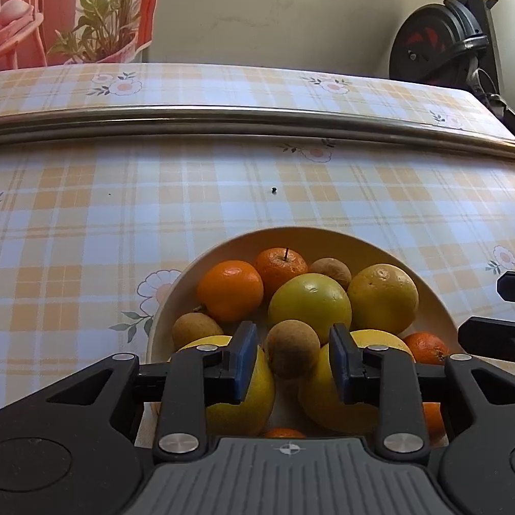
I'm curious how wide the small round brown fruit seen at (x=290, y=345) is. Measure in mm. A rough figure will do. The small round brown fruit seen at (x=290, y=345) has a width of 26 millimetres.
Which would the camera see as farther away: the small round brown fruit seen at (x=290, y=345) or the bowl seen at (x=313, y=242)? Comparing how far the small round brown fruit seen at (x=290, y=345) and the bowl seen at (x=313, y=242) are from the camera, the farther is the bowl.
